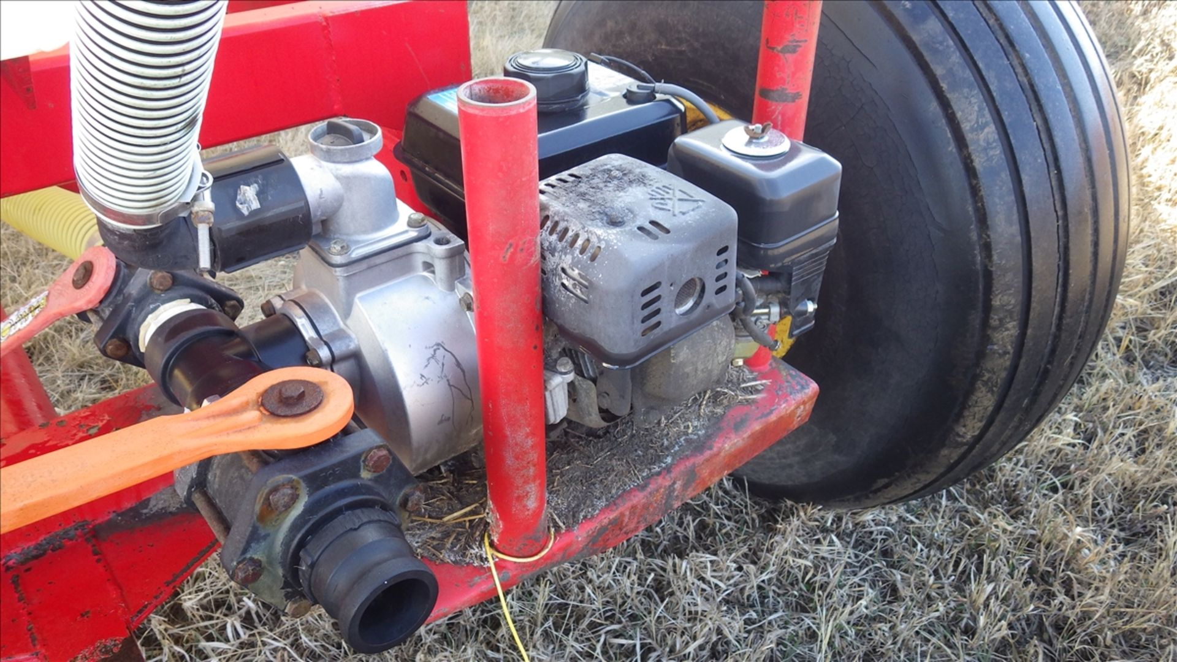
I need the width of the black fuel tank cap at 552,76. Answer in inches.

2.6

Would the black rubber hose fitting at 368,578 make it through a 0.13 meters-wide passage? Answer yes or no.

yes

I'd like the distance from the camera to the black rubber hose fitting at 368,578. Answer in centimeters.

72.3

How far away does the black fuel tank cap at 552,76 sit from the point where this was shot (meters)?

0.915

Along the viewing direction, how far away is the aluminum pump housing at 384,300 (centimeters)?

86.0

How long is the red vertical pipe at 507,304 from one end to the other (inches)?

11.2

